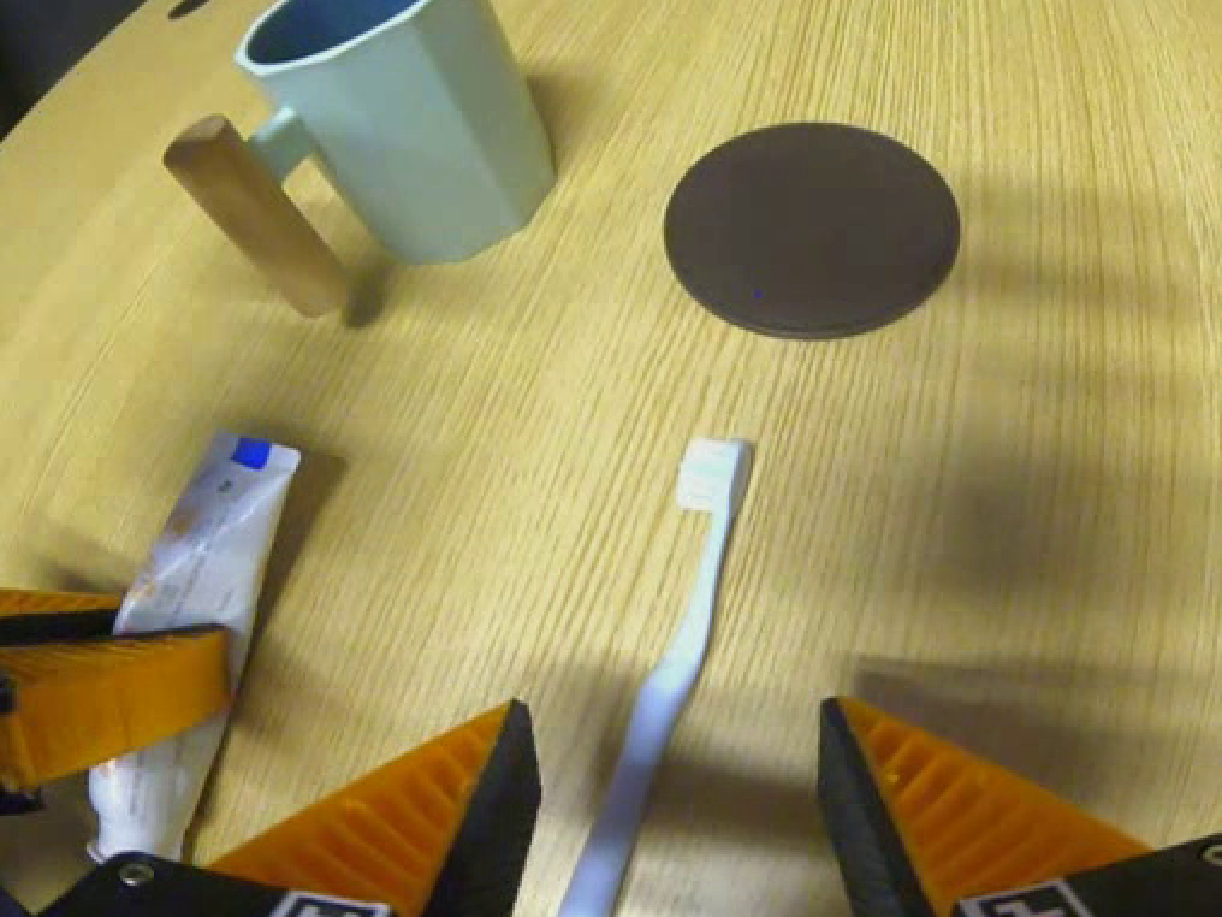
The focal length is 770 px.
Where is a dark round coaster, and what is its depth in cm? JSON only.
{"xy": [809, 213], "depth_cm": 21.8}
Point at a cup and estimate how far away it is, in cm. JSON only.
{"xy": [381, 63], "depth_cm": 17.2}
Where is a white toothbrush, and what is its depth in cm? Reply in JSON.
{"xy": [713, 465], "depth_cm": 18.0}
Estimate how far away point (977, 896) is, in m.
0.07
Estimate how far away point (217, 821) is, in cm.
15.5
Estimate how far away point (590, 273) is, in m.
0.22
